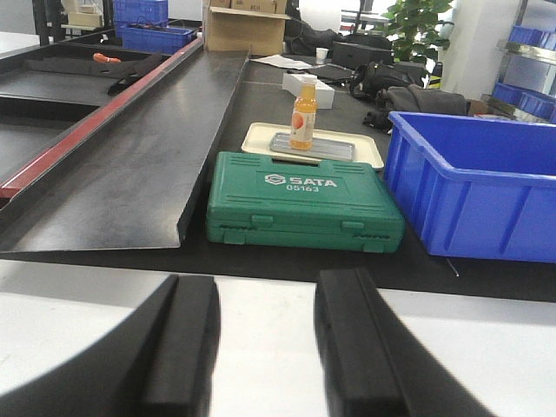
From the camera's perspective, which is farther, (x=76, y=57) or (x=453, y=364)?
(x=76, y=57)

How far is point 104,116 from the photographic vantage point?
4.110ft

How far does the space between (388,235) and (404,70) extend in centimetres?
151.9

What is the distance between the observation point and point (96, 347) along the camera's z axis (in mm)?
84

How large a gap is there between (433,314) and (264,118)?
905mm

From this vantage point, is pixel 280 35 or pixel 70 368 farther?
pixel 280 35

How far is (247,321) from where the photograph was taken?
638mm

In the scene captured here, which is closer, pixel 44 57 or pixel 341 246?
pixel 341 246

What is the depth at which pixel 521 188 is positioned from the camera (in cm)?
70.5

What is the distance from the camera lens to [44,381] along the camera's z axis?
71 millimetres

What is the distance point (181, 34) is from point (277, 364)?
2674 millimetres

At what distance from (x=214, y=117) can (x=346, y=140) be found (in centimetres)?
40.4

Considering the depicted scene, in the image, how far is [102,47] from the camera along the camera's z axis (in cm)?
260.1

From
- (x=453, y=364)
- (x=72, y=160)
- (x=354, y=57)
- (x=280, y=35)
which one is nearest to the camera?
(x=453, y=364)

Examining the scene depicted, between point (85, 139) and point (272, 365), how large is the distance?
71.0cm

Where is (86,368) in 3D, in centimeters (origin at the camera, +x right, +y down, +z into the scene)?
(-3.1, 3.1, 7.5)

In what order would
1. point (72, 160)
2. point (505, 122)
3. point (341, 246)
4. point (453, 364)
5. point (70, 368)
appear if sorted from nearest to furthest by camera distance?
point (70, 368)
point (453, 364)
point (341, 246)
point (72, 160)
point (505, 122)

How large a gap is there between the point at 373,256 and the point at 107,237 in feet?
1.468

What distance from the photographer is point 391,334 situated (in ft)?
0.288

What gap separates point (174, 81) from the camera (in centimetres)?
172.9

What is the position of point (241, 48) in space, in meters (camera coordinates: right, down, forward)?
(-0.155, -0.847, 2.572)

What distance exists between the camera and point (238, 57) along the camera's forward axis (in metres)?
2.342

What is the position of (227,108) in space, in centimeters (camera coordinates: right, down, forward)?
(-11.7, -23.5, 123.6)
